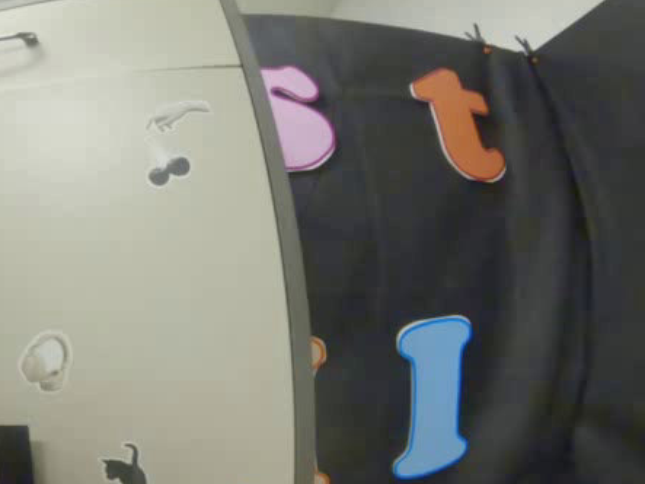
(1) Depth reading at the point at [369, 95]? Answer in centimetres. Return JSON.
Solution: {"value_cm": 82.8}
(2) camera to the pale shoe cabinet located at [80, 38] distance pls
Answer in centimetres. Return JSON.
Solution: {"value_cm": 38.6}
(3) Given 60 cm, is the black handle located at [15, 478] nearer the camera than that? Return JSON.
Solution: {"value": true}
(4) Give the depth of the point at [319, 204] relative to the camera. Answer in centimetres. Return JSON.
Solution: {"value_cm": 74.5}
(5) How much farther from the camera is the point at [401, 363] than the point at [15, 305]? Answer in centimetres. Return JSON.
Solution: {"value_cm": 43.9}
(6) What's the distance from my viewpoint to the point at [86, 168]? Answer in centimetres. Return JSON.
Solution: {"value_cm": 34.0}
